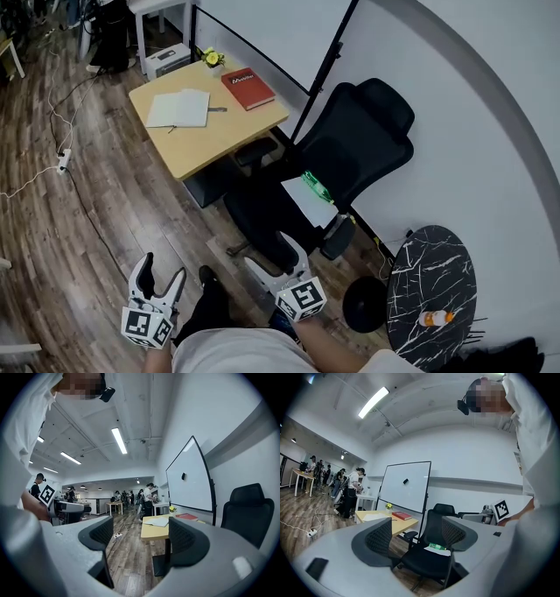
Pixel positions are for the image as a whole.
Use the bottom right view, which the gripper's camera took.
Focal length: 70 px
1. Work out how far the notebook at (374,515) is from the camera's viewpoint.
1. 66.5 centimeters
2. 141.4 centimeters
1
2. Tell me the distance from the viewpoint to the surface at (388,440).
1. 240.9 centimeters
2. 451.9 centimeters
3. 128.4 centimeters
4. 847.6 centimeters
1
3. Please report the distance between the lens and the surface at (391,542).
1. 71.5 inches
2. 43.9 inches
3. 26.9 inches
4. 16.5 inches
2
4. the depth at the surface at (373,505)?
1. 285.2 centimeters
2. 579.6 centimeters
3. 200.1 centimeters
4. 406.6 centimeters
3
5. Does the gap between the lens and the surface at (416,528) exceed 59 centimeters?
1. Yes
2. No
1
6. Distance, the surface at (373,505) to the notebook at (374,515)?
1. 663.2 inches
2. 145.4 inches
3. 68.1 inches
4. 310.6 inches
3
